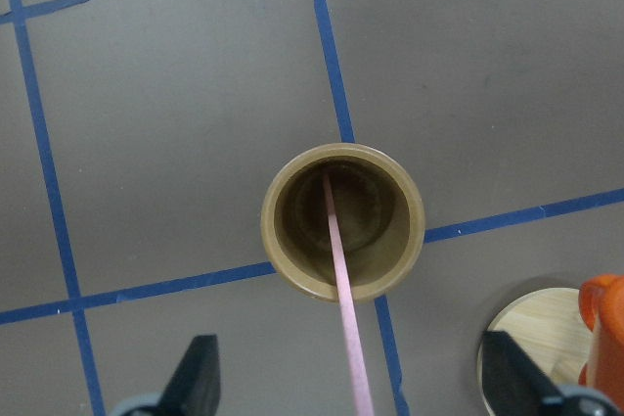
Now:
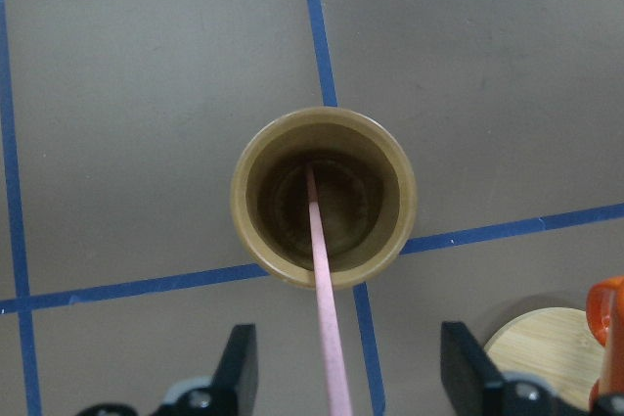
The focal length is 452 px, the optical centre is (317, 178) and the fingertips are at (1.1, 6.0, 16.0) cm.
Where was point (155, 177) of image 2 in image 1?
[182, 185]
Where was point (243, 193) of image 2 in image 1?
[271, 222]
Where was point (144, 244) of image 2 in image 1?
[178, 246]
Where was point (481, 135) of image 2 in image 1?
[485, 131]
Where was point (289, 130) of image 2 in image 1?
[309, 163]
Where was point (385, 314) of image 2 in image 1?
[400, 300]
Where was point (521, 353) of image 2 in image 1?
[523, 330]
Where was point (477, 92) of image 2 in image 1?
[481, 89]
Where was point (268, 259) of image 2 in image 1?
[297, 279]
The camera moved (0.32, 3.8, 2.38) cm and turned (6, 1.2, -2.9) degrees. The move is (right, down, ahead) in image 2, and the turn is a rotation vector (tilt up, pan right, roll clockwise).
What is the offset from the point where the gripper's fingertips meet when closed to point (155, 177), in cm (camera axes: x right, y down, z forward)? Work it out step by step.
Same point in image 1: (182, 185)
Lens distortion: small
Without the rotation = (182, 185) rotated by (-6, -1.2, 2.9) degrees = (169, 226)
Disparity in y = 226 − 177 = 49 px
Pixels from centre = 226 − 178 = 48 px
Depth = (focal length × move down − pixels from centre × move ahead) ÷ disparity = (452 × 3.8 − 48 × 2.38) ÷ 49 = (1717.6 − 114.24) ÷ 49 = 1603.36 ÷ 49 = 32.7 cm
Right of the camera = (x − centre x) × depth ÷ focal length = (155 − 317) × 32.7 ÷ 452 = -11.7 cm
Down from the camera = (y − centre y) × depth ÷ focal length = (177 − 178) × 32.7 ÷ 452 = -0.1 cm
From the fingertips = (right, down, depth) − fingertips = (-11.7, -0.1, 32.7) − (1.1, 6.0, 16.0) = (-12.8, -6.1, 16.7) cm
Is that point where the fingertips would close? no
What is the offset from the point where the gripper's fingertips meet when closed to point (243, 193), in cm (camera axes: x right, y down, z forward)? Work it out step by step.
Same point in image 1: (271, 222)
Lens distortion: small
Without the rotation = (271, 222) rotated by (-6, -1.2, 2.9) degrees = (257, 268)
Disparity in y = 268 − 193 = 75 px
Pixels from centre = 268 − 178 = 90 px
Depth = (focal length × move down − pixels from centre × move ahead) ÷ disparity = (452 × 3.8 − 90 × 2.38) ÷ 75 = (1717.6 − 214.2) ÷ 75 = 1503.4 ÷ 75 = 20.0 cm
Right of the camera = (x − centre x) × depth ÷ focal length = (243 − 317) × 20.0 ÷ 452 = -3.3 cm
Down from the camera = (y − centre y) × depth ÷ focal length = (193 − 178) × 20.0 ÷ 452 = 0.7 cm
From the fingertips = (right, down, depth) − fingertips = (-3.3, 0.7, 20.0) − (1.1, 6.0, 16.0) = (-4.4, -5.3, 4.0) cm
Is that point where the fingertips would close? no
